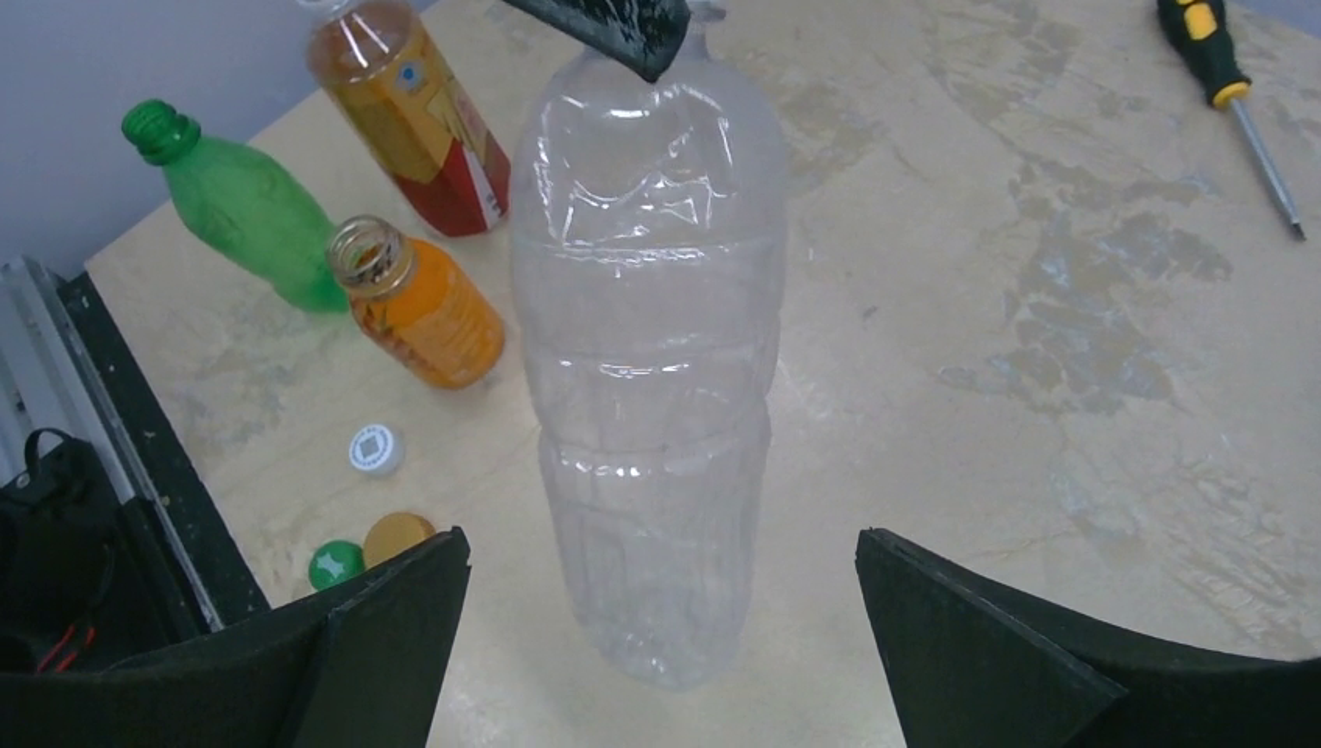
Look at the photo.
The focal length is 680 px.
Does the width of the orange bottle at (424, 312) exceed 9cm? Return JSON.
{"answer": false}

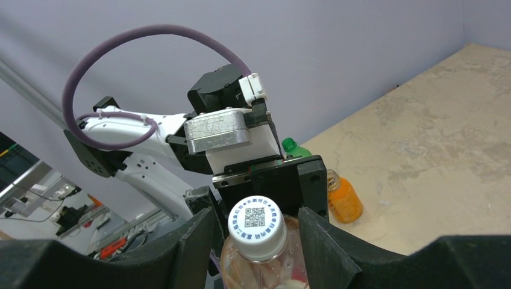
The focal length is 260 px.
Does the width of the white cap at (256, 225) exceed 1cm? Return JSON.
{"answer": true}

